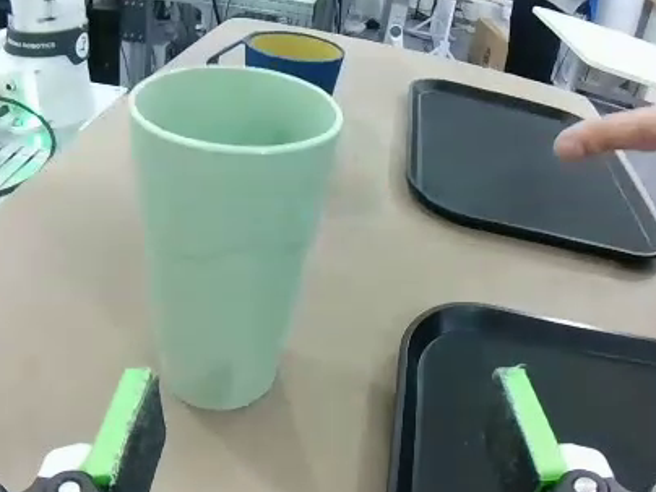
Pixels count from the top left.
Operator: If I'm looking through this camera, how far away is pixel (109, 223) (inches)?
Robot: about 16.3in
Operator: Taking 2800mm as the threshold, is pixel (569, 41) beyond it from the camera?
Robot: no
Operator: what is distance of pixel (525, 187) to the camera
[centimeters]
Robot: about 56.1cm
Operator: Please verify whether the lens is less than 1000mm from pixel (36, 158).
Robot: yes
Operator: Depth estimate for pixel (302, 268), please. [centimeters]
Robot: about 26.7cm
